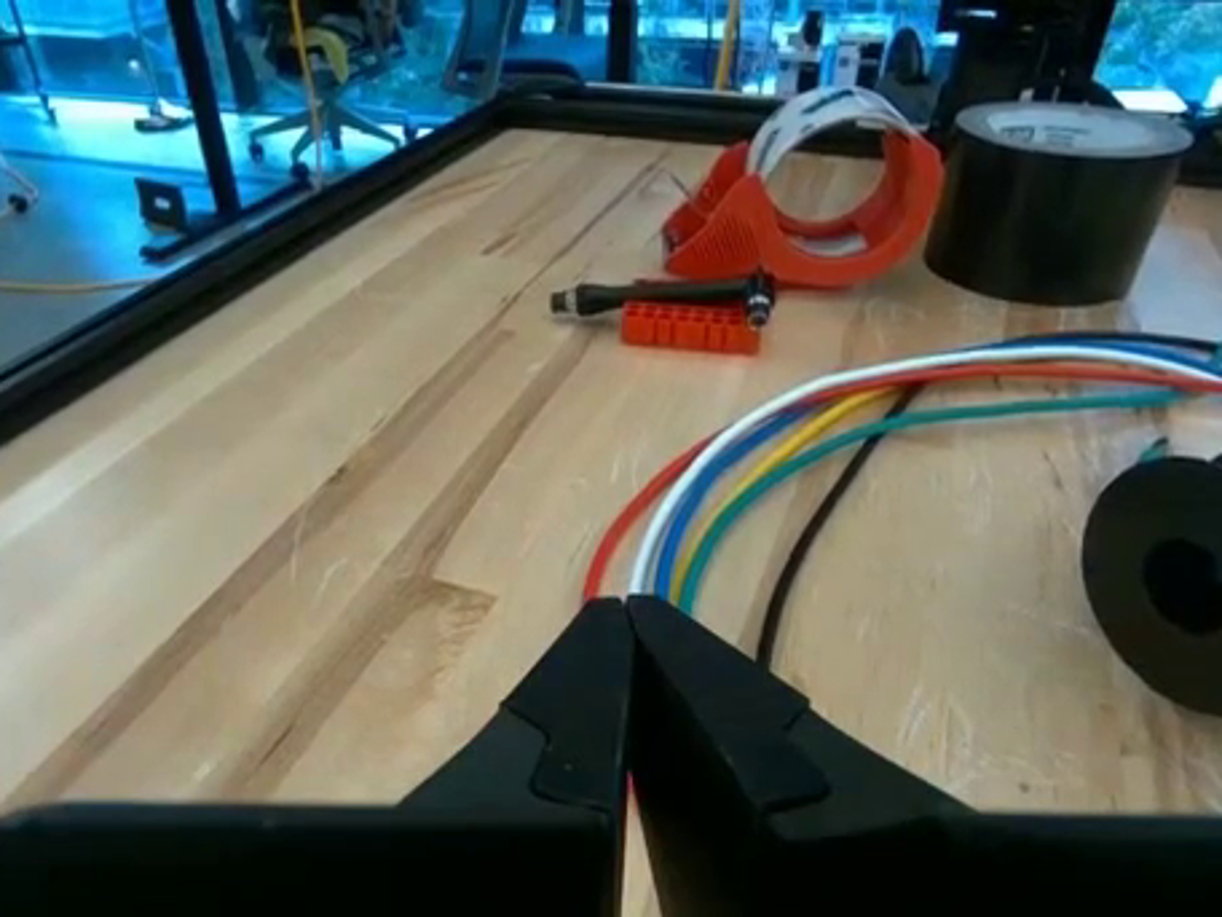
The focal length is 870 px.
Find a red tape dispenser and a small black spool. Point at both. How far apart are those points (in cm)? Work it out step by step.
Red tape dispenser: at (730, 237), depth ≈ 43.8 cm
Small black spool: at (1207, 593), depth ≈ 21.9 cm
Gap in the image plane ≈ 17.0 cm
Depth gap = 43.8 - 21.9 = 21.9 cm
Total distance = √(gap in the image plane² + depth gap²) = √(17.0² + 21.9²) = 27.7 cm
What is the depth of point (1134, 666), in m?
0.244
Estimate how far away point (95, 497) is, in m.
0.330
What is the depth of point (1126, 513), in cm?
23.5
